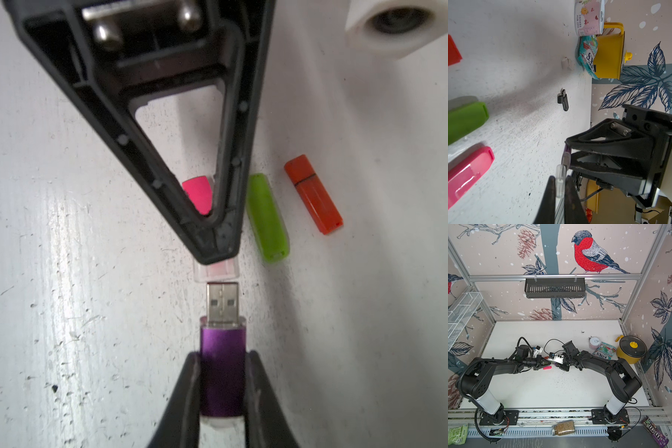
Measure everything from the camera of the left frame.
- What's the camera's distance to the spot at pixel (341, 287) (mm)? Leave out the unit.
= 174
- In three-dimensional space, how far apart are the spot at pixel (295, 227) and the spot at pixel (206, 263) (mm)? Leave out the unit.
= 107
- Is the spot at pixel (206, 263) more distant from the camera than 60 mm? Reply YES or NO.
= YES
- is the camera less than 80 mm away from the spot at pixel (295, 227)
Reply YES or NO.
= NO
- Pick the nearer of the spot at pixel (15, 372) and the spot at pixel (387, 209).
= spot at pixel (15, 372)
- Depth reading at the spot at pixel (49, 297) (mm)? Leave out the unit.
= 152
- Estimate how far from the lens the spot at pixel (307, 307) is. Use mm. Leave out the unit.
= 169
